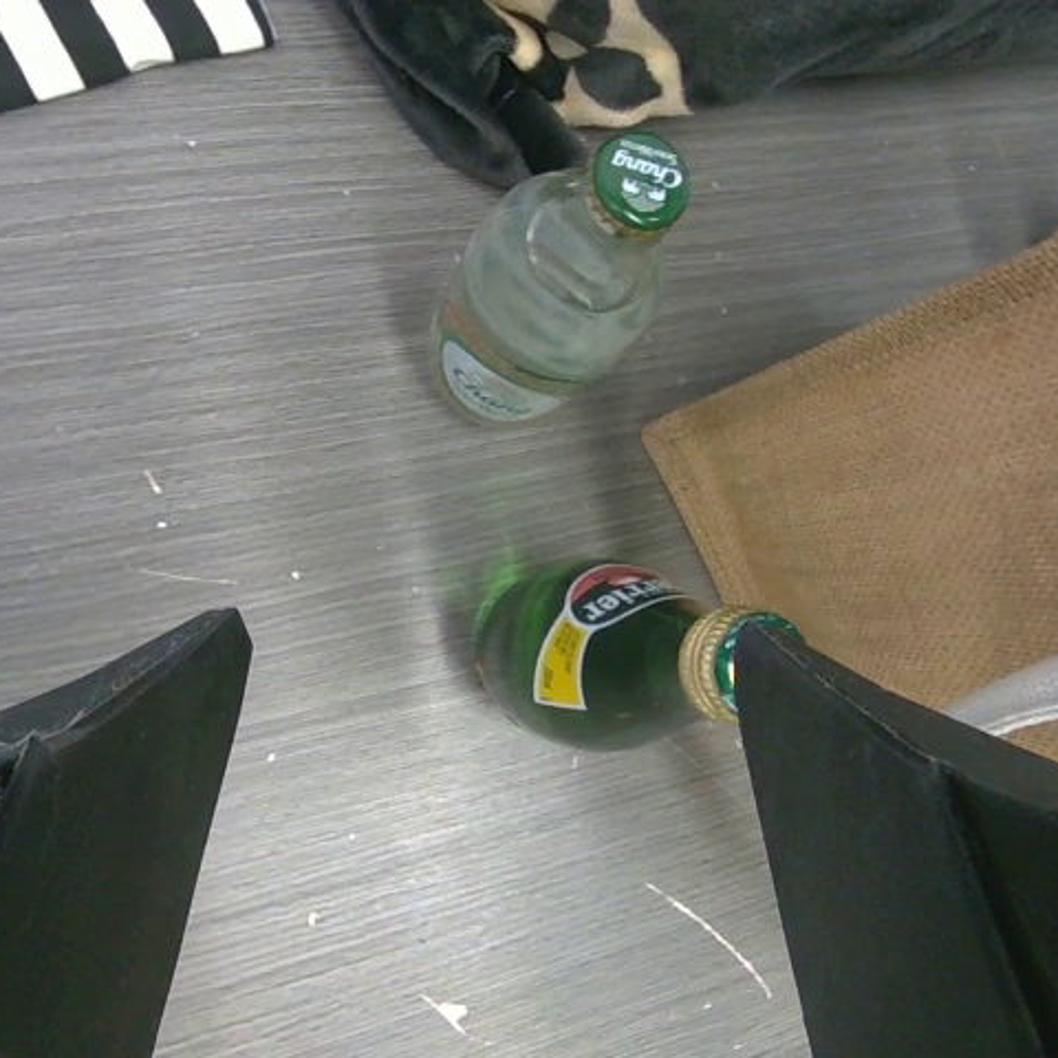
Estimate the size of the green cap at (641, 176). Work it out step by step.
True size ≈ 2.6 cm
Edge pixels: (641, 133), (641, 232)
Size in the image = 232 − 133 = 99 px
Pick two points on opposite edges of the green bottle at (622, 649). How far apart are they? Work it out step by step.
True size ≈ 5.9 cm
Edge pixels: (588, 751), (649, 574)
Size in the image = √((649 − 588)² + (751 − 574)²) = 187 px
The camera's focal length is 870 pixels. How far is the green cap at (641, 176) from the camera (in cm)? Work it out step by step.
Depth = focal length × true size ÷ size in the image = 870 × 2.6 ÷ 99 = 22.8 cm
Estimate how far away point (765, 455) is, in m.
0.338
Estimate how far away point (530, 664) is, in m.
0.279
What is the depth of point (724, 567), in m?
0.385
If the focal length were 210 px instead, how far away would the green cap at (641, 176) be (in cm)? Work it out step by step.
Depth = focal length × true size ÷ size in the image = 210 × 2.6 ÷ 99 = 5.5 cm
